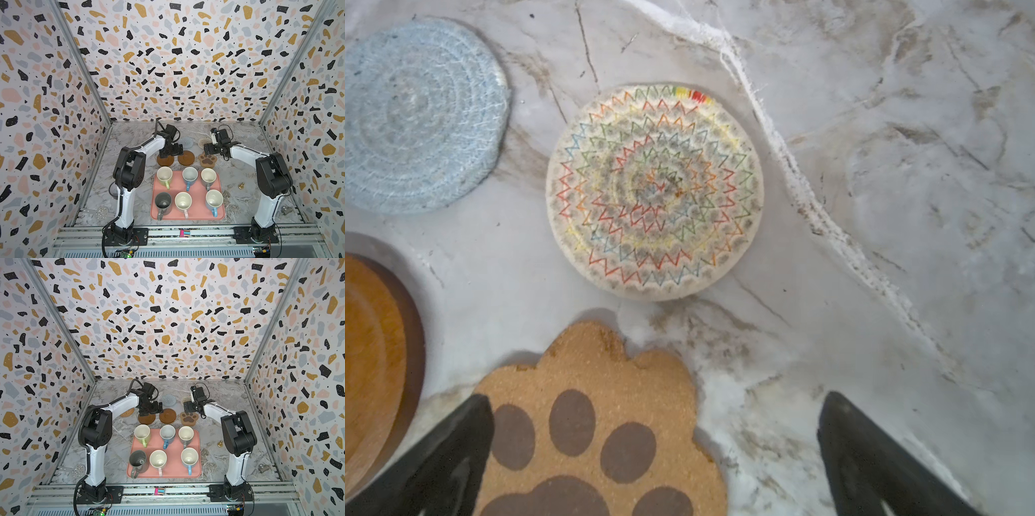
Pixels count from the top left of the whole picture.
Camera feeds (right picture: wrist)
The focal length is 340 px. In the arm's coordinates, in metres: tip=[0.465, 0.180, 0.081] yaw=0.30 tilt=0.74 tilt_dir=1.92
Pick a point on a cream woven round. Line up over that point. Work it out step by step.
Cream woven round: pixel (653, 192)
Spot straight below the gripper: (657, 378)
Offset right in the picture: about -0.002 m
Offset up in the picture: about 0.080 m
Picture right, in the arm's axes = (cos(yaw), sin(yaw)) = (cos(0.30), sin(0.30)) = (0.955, 0.296)
Picture up, in the arm's axes = (-sin(yaw), cos(yaw)) = (-0.296, 0.955)
Move = offset right * picture right + offset up * picture up = -0.002 * (0.955, 0.296) + 0.080 * (-0.296, 0.955) = (-0.026, 0.076) m
Goal = tip + move = (0.465, 0.180) + (-0.026, 0.076) = (0.439, 0.256) m
Distance to move = sqrt((-0.026)^2 + 0.076^2) = 0.080 m
Lined up before the move (within 0.02 m)? 0.080 >= 0.02, so no
